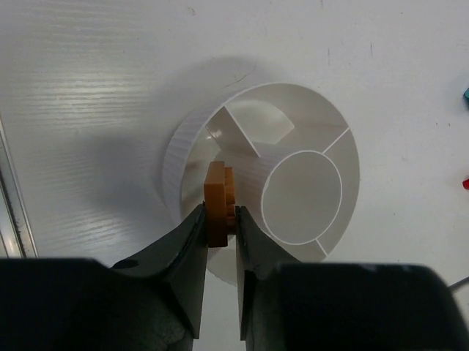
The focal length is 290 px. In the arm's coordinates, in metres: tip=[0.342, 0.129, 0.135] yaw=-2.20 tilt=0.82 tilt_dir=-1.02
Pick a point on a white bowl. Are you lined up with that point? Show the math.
White bowl: pixel (178, 159)
Going straight down, the gripper lands at: (222, 211)
Offset right in the image ≈ -0.013 m
Offset up in the image ≈ 0.024 m
Image right, in the arm's axes = (cos(yaw), sin(yaw)) = (cos(-2.20), sin(-2.20)) = (-0.589, -0.808)
Image up, in the arm's axes = (-sin(yaw), cos(yaw)) = (0.808, -0.589)
Move = offset right × image right + offset up × image up = -0.013 × (-0.589, -0.808) + 0.024 × (0.808, -0.589) = (0.027, -0.004) m
Target = tip + move = (0.342, 0.129) + (0.027, -0.004) = (0.369, 0.125) m
Distance to move = √(0.027² + (-0.004)²) = 0.027 m
Lined up (within 0.02 m)? 0.027 ≥ 0.02, so no
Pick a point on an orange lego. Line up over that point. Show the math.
Orange lego: pixel (215, 197)
Going straight down, the gripper lands at: (222, 211)
Offset right in the image ≈ -0.008 m
Offset up in the image ≈ 0.011 m
Image right, in the arm's axes = (cos(yaw), sin(yaw)) = (cos(-2.20), sin(-2.20)) = (-0.589, -0.808)
Image up, in the arm's axes = (-sin(yaw), cos(yaw)) = (0.808, -0.589)
Move = offset right × image right + offset up × image up = -0.008 × (-0.589, -0.808) + 0.011 × (0.808, -0.589) = (0.014, 0.000) m
Target = tip + move = (0.342, 0.129) + (0.014, 0.000) = (0.356, 0.129) m
Distance to move = √(0.014² + 0.000²) = 0.014 m
Lined up already (within 0.02 m)? 0.014 < 0.02, so yes
